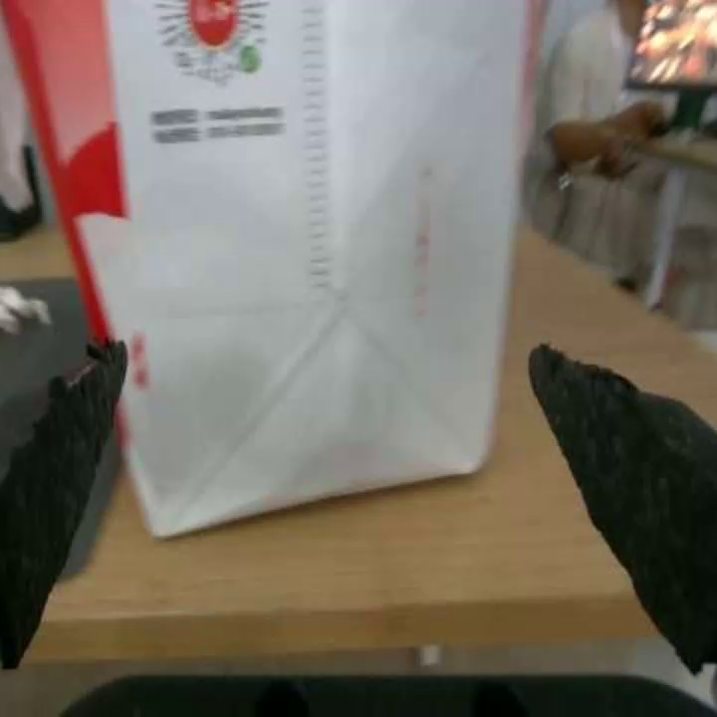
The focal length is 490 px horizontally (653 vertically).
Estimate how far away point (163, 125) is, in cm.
21.9
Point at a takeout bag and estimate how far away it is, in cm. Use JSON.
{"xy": [285, 175], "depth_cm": 22.8}
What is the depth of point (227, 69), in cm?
21.6
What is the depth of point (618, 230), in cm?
168.3
